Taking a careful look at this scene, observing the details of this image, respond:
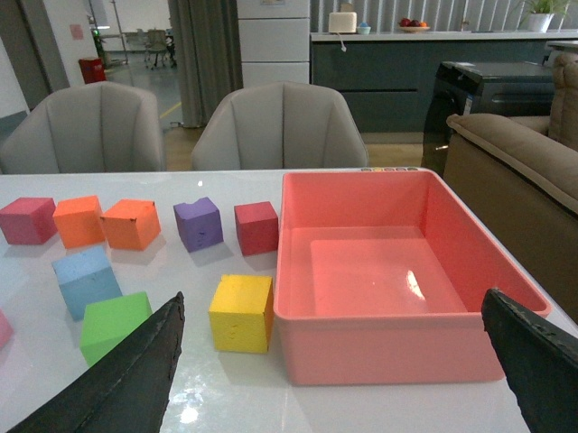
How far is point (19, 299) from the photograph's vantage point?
49.3cm

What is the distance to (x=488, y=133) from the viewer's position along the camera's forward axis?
1.408m

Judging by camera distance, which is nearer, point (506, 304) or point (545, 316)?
point (506, 304)

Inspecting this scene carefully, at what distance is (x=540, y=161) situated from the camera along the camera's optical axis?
1118 millimetres

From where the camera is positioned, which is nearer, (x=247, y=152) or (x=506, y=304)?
(x=506, y=304)

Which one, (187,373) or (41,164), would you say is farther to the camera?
(41,164)

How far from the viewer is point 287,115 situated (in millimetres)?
1043

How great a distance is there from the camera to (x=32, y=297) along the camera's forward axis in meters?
0.496

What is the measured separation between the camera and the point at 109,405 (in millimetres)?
66

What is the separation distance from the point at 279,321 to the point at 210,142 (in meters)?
0.738

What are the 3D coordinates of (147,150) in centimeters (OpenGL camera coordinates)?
(-39.2, 19.6, -99.1)

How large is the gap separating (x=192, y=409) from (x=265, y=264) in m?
0.240

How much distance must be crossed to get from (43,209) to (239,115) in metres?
0.576

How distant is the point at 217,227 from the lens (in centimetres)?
58.5

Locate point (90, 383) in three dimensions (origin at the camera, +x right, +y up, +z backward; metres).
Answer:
(-0.038, -0.031, -0.068)

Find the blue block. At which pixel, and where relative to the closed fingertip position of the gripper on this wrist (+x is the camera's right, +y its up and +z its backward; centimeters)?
(86, 280), offset (-25.5, -5.0, -33.4)

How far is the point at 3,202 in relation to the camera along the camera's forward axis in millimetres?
757

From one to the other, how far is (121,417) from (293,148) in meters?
1.021
